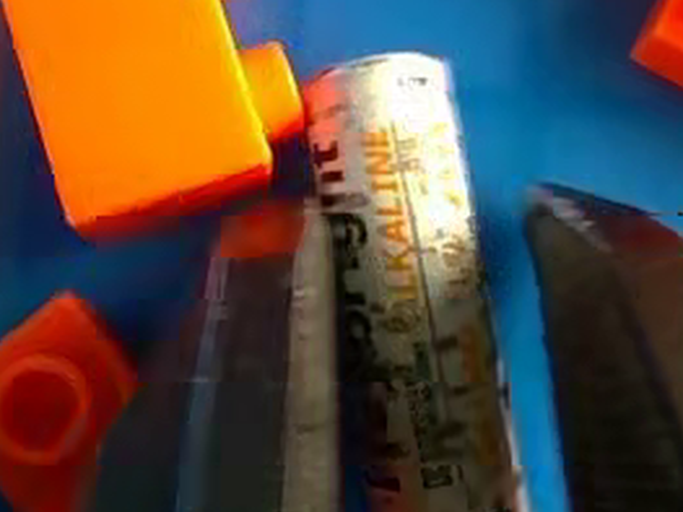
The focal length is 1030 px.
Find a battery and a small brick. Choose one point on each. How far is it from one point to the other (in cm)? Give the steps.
Battery: at (416, 315), depth ≈ 9.4 cm
Small brick: at (125, 48), depth ≈ 9.2 cm
Gap across the image ≈ 3.6 cm
Depth gap = 9.4 - 9.2 = 0.2 cm
Distance = √(gap across the image² + depth gap²) = √(3.6² + 0.2²) = 3.6 cm
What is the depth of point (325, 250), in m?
0.088
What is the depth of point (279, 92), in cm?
9.8
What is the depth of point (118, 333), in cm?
10.1
